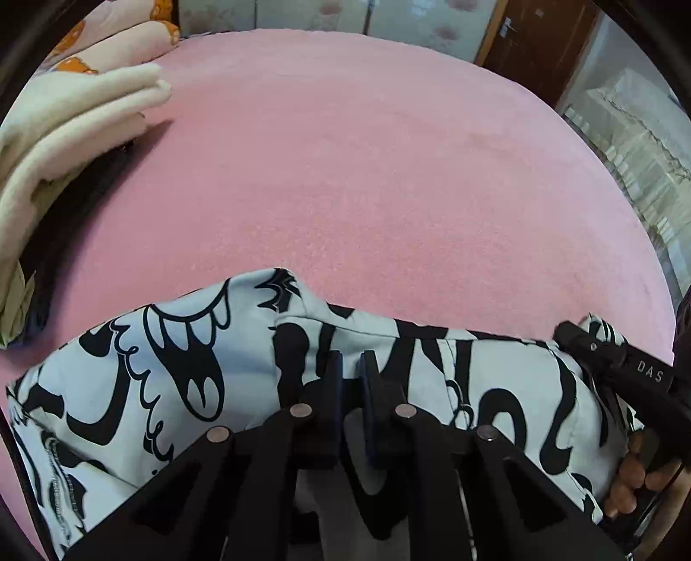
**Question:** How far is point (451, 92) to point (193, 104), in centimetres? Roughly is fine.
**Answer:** ~44 centimetres.

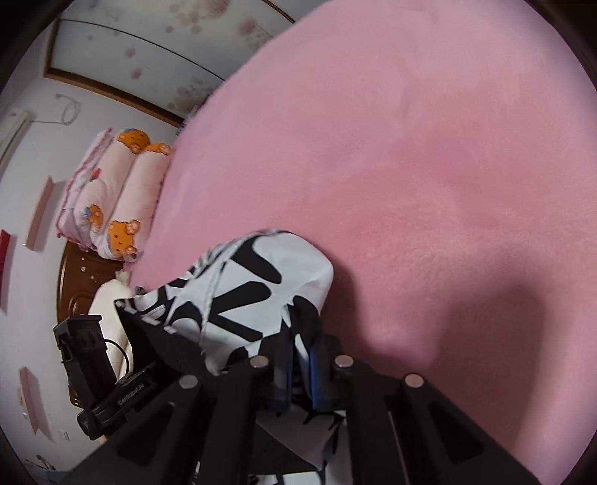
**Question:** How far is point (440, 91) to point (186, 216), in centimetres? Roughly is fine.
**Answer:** ~45 centimetres.

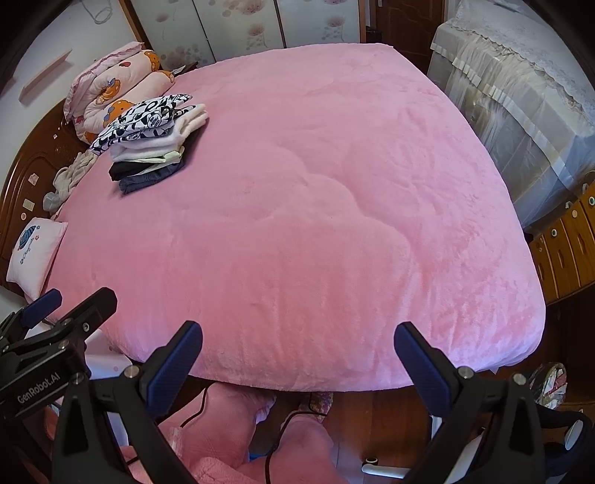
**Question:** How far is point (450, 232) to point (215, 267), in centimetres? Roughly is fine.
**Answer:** ~48 centimetres.

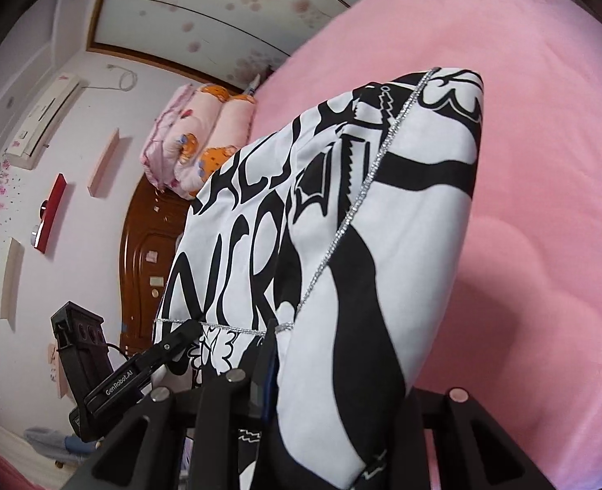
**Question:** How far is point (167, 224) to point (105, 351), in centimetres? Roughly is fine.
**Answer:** ~145 centimetres.

